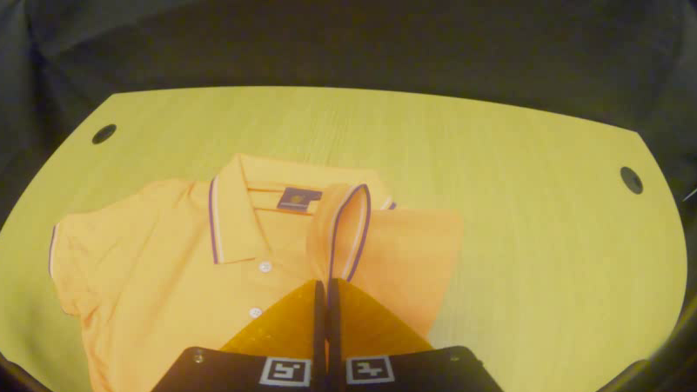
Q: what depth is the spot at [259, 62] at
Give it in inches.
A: About 14.7 in from the camera.
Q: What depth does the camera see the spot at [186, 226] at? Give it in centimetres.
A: It's roughly 22.8 cm from the lens.
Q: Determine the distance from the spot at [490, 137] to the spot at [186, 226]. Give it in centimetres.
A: Roughly 36.8 cm in a straight line.
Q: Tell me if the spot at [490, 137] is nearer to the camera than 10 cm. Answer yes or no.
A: No.
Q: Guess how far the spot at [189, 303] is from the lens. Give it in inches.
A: Roughly 7.1 in.
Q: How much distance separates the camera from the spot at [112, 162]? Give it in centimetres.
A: Roughly 30.0 cm from the viewpoint.
